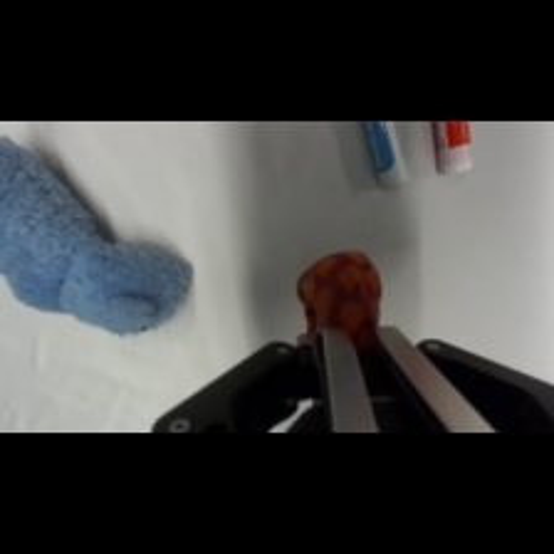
Question: Depth to point column 288, row 246, please. I need it in centimeters.
Answer: 22.1

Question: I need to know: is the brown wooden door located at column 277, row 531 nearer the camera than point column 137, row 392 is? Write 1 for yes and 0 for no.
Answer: not in view

Question: Find a fuzzy blue cloth and give the pixel.
Answer: column 87, row 260

